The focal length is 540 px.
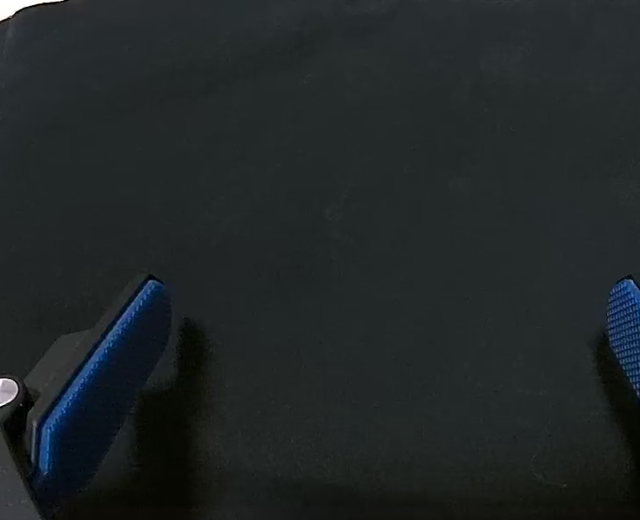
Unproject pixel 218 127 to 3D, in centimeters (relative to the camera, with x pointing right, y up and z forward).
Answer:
(-2.9, 3.7, 14.8)

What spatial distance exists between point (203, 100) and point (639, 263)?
0.434 ft

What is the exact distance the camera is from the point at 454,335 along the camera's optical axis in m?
0.12

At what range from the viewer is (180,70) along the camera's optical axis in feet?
0.51

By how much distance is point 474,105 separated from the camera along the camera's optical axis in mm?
149

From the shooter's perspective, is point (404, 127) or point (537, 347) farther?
point (404, 127)

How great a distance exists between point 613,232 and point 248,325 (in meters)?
0.10

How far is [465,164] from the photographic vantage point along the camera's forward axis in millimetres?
141

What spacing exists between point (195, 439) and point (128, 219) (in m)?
0.06

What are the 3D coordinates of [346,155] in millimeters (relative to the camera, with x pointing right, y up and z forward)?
(7, 28, 143)

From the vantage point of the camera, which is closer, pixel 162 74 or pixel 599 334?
pixel 599 334

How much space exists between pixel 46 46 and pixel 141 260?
0.10 meters

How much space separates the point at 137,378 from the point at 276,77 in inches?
3.84

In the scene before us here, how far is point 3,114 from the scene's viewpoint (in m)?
0.15

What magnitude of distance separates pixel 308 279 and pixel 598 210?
0.263ft

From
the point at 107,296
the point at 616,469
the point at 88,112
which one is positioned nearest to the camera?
the point at 616,469

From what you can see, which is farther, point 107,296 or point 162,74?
point 162,74

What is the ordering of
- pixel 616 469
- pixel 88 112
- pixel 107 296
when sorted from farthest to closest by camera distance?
pixel 88 112 → pixel 107 296 → pixel 616 469

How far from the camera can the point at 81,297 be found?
0.422 ft

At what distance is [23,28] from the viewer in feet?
0.55

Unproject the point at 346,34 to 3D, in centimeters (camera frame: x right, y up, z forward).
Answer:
(0.8, 7.2, 16.2)

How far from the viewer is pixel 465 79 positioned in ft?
0.50

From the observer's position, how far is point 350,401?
11.8 cm
